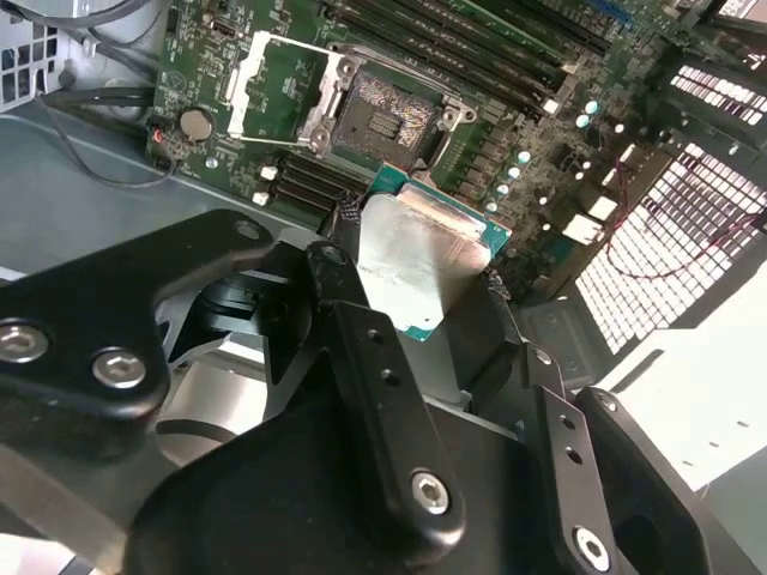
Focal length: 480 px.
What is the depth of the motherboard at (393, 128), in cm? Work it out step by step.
Physical size ≈ 31.3 cm
Opposite edges: (152, 128), (640, 128)
Size in the image = 640 − 152 = 488 px
Depth = focal length × physical size ÷ size in the image = 480 × 31.3 ÷ 488 = 30.8 cm
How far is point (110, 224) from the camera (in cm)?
26.9
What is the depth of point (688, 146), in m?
0.276
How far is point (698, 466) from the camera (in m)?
0.544
